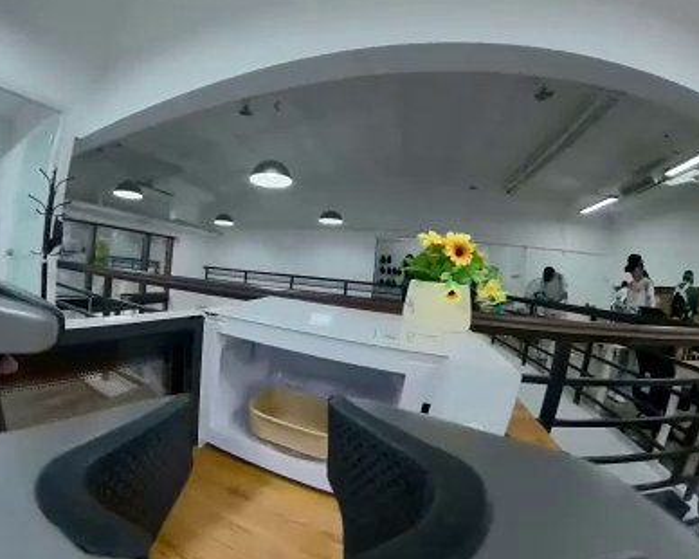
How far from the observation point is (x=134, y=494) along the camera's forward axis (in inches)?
1.79

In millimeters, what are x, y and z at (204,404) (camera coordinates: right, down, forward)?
(-221, 208, 373)

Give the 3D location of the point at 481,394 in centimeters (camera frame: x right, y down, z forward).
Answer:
(15.4, 12.6, 30.2)

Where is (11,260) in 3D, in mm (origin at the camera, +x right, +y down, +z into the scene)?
(-3253, -169, 1353)

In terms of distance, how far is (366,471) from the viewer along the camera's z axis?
76 mm

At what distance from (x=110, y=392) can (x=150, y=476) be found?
30.7 cm

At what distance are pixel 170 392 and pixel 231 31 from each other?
1.957m

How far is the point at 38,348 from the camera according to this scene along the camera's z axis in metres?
0.085

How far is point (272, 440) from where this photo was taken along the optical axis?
0.373m

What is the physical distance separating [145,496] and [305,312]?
17.24 inches

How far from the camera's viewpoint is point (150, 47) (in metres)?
1.321

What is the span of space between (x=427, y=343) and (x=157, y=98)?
204.8cm

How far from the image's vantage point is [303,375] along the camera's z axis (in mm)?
595

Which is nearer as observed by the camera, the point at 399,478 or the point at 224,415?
the point at 399,478

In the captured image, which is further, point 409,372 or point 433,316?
point 433,316

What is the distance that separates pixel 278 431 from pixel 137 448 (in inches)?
14.62

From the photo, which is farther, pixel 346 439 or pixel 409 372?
pixel 409 372

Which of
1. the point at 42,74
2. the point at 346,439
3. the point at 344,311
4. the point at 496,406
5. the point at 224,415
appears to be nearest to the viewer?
the point at 346,439

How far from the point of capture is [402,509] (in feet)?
0.201

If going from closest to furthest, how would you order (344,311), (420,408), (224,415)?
(420,408)
(224,415)
(344,311)

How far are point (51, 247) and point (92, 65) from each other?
1837mm

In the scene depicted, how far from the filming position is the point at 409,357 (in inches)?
13.10

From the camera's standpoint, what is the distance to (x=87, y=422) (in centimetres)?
4.5
